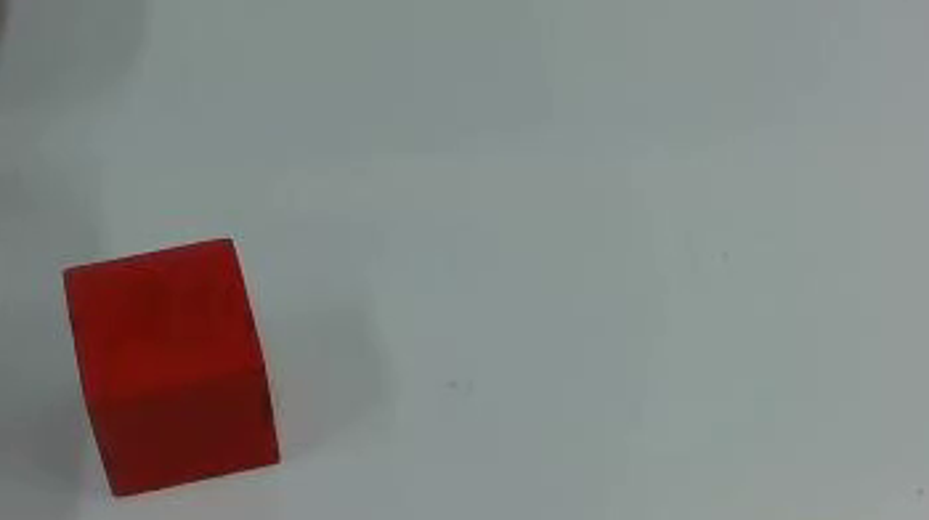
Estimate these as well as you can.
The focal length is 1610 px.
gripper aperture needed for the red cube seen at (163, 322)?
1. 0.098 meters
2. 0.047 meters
2
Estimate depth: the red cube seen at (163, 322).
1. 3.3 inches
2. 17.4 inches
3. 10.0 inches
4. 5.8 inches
2
